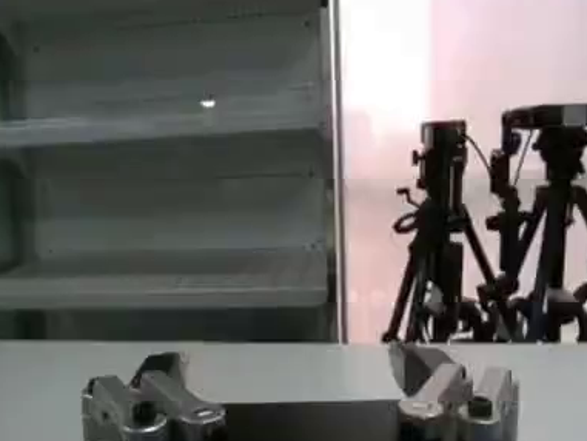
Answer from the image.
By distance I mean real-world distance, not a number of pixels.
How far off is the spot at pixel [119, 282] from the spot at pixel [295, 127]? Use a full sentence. The distance of the spot at pixel [295, 127] from the spot at pixel [119, 282] is about 0.54 m.
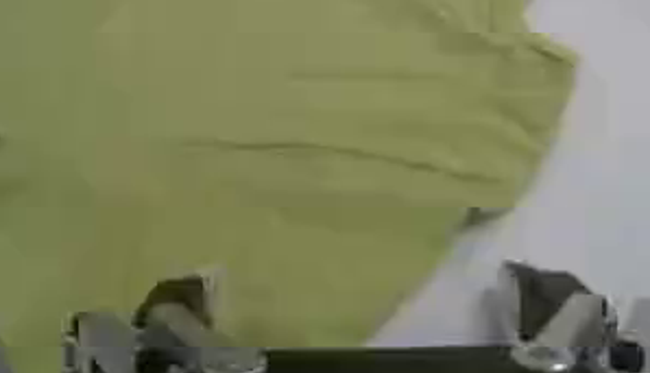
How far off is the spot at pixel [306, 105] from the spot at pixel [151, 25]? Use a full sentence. The distance of the spot at pixel [151, 25] from the spot at pixel [306, 105] is about 0.11 m.
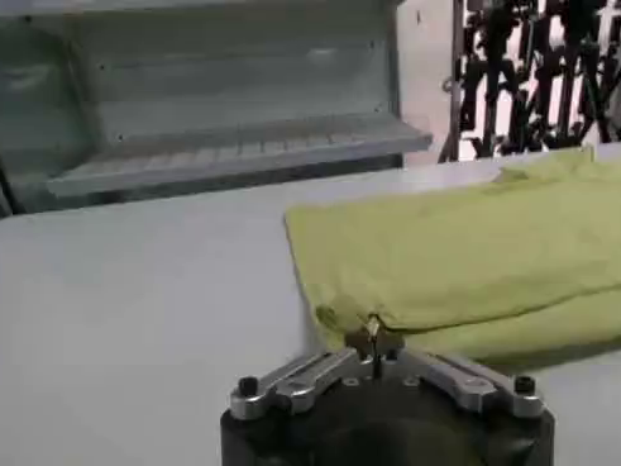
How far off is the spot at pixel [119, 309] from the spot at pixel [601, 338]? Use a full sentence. The distance of the spot at pixel [601, 338] from the spot at pixel [119, 309] is about 0.34 m.
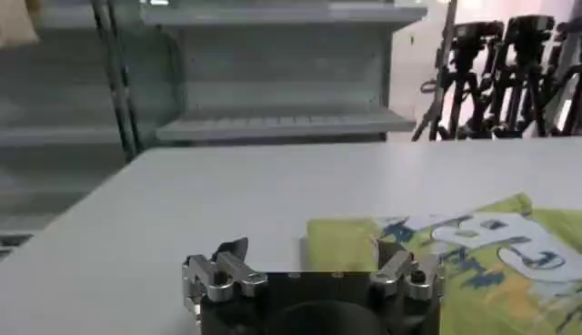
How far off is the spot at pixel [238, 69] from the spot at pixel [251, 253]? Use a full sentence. The distance of the spot at pixel [251, 253] from the spot at pixel [238, 69] is about 1.15 m.
